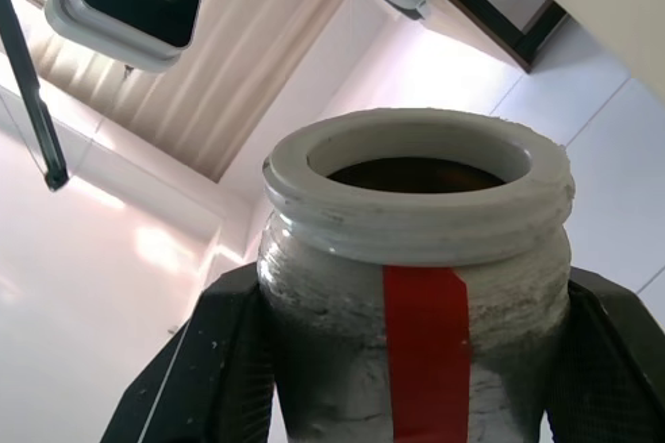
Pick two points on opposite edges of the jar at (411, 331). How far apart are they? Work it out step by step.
Real size ~ 4.1 cm
Endpoints: (272, 331), (560, 331)
Size in the image = 560 - 272 = 288 px
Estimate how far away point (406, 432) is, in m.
0.074
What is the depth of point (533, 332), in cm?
7.1
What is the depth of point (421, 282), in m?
0.065
